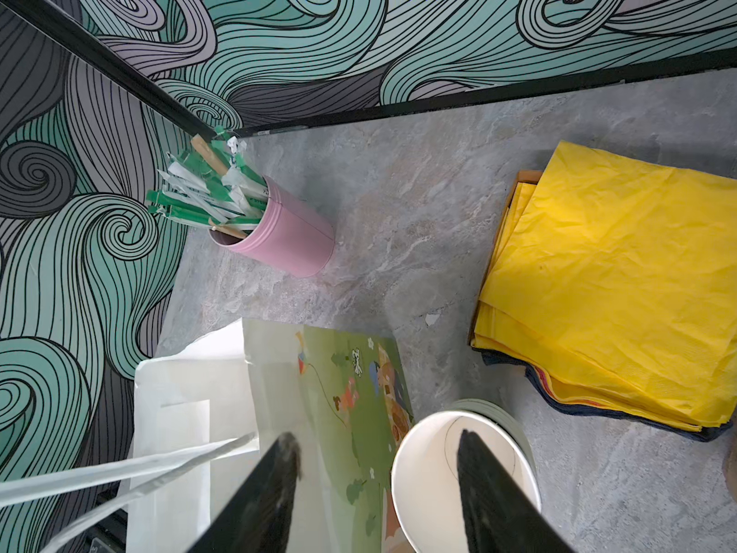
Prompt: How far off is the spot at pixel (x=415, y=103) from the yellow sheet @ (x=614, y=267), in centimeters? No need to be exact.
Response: 38 cm

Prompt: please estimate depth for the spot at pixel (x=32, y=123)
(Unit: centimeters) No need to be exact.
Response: 50 cm

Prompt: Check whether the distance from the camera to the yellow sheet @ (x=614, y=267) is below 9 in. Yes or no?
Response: no

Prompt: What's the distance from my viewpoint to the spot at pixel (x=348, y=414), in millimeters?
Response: 270 mm

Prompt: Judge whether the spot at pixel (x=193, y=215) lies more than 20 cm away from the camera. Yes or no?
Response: yes

